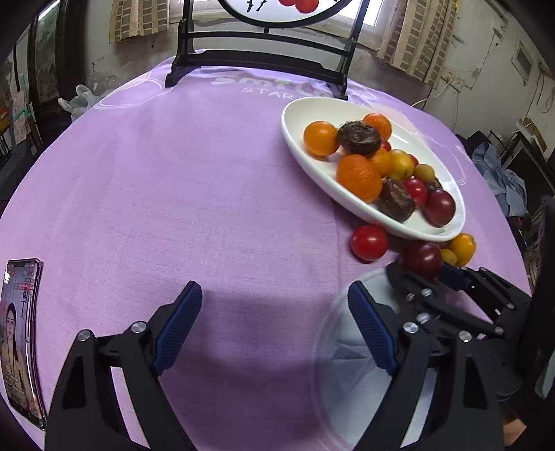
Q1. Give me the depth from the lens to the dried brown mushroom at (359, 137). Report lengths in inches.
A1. 6.6 inches

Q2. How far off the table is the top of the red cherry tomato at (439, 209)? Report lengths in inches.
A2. 1.8 inches

